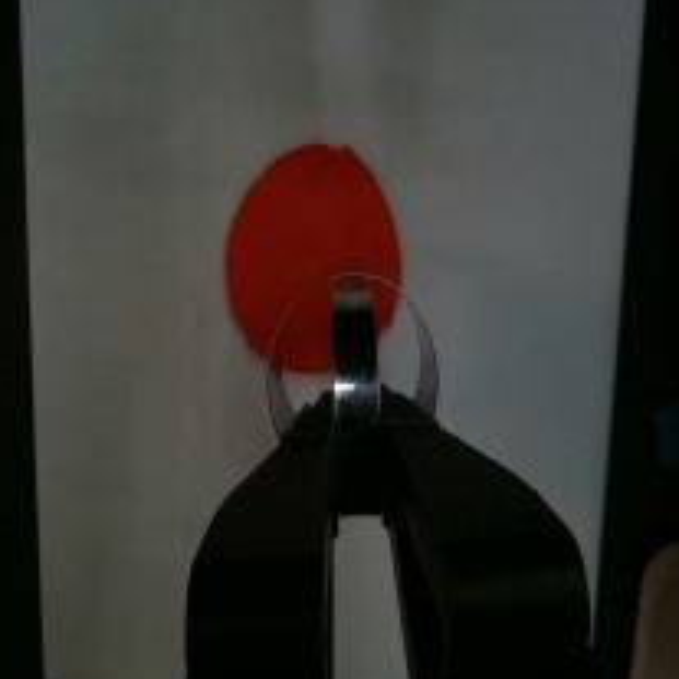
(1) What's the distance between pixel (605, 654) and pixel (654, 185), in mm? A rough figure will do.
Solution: 175
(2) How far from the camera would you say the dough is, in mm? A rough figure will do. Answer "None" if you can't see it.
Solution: 235
